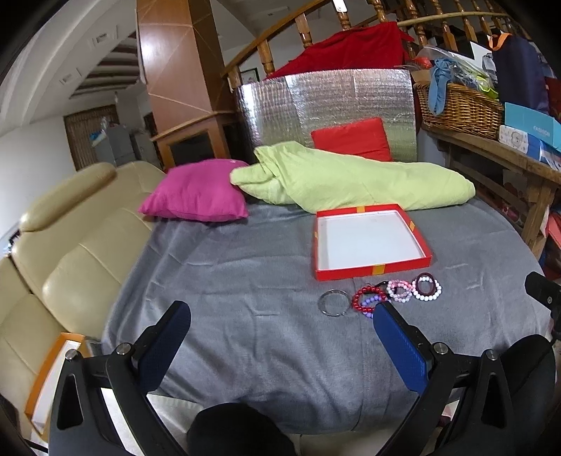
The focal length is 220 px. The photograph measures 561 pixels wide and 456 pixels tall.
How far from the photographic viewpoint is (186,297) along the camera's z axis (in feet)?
1.619

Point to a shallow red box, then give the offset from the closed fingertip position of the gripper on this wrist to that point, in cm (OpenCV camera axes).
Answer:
(372,269), offset (19.2, 2.5, 28.7)

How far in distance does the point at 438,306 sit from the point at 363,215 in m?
0.373

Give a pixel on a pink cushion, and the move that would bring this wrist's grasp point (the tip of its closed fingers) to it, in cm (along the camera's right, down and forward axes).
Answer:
(196, 191), offset (-29.1, -20.9, 57.2)

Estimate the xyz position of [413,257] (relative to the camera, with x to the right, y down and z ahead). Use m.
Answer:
(0.309, 0.039, 0.427)

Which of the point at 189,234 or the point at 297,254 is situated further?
the point at 189,234

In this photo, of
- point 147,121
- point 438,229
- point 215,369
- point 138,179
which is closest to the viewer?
point 215,369

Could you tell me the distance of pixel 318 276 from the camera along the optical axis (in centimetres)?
44.9

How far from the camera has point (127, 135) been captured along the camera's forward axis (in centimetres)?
320.1

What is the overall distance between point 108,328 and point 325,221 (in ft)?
2.332

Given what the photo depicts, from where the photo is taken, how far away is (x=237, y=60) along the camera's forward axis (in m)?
0.918

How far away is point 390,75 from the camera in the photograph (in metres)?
0.781

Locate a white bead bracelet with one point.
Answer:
(427, 288)

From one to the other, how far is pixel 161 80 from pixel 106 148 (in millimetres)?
3509

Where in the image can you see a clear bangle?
[333, 302]

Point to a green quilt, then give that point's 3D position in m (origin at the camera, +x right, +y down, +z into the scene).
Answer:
[351, 179], at (0.223, -0.194, 0.630)

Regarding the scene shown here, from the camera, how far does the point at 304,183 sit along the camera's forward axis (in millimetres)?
650

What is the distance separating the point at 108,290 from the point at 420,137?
1633 millimetres

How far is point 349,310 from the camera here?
37.3 cm

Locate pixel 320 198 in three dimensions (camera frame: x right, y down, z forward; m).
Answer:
(0.128, -0.134, 0.662)

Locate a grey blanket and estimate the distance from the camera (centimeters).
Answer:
(245, 281), 50.2 centimeters

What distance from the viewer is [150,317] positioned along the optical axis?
44.9 centimetres

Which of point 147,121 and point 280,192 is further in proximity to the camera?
point 147,121
